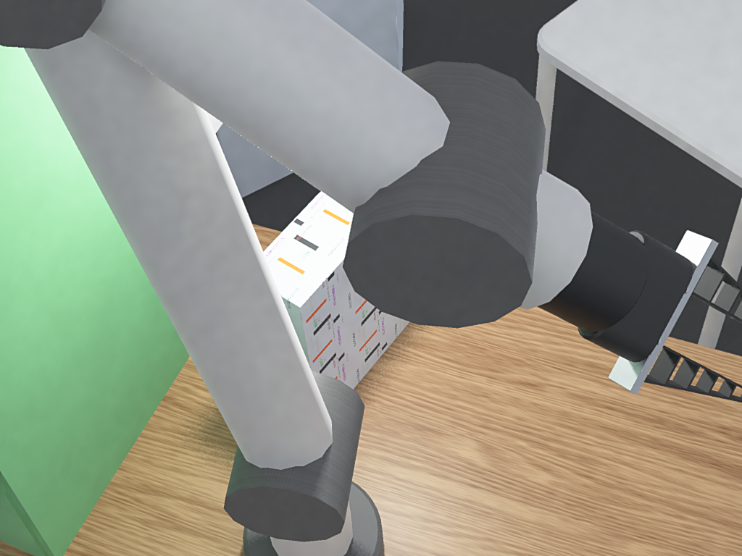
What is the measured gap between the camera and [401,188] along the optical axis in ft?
1.945

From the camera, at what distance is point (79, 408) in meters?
1.067

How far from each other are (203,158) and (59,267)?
1.075 feet

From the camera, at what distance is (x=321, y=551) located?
1.043 metres

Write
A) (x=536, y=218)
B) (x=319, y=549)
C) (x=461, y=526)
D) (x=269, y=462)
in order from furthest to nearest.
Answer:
1. (x=461, y=526)
2. (x=319, y=549)
3. (x=269, y=462)
4. (x=536, y=218)

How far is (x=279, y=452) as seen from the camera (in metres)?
0.898

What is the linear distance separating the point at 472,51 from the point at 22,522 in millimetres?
1660

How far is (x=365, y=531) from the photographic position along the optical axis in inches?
42.92

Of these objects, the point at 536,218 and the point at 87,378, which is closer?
the point at 536,218

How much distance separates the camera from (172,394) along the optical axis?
122.4 cm

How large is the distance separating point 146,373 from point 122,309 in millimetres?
107

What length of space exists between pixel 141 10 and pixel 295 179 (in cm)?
176.6

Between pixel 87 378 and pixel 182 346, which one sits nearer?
pixel 87 378

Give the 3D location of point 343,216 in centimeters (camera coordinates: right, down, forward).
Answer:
(-2.4, -5.4, 108.0)

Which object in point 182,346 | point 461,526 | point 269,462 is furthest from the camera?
point 182,346

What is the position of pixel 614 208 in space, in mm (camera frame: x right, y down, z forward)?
(441, -127, 2235)

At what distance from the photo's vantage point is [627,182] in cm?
227.0

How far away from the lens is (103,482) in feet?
3.797

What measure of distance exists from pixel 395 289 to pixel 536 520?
55.8 centimetres

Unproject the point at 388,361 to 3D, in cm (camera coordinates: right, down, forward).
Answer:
(1.8, 8.4, 123.4)

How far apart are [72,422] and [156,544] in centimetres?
15.1

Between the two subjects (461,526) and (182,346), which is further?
(182,346)

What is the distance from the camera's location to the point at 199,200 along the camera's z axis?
68.9 cm
